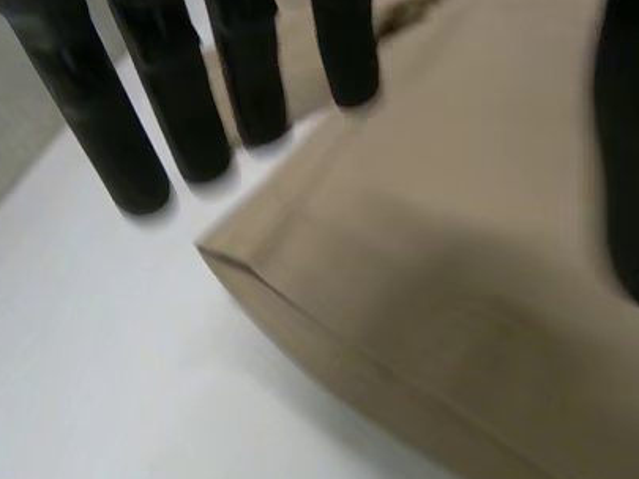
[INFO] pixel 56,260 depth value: 54.9 cm
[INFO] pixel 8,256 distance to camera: 62.2 cm
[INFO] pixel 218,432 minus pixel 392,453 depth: 5.7 cm
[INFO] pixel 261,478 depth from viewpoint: 23.8 cm
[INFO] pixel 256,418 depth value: 26.2 cm
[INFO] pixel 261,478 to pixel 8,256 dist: 48.4 cm
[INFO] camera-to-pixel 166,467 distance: 27.5 cm
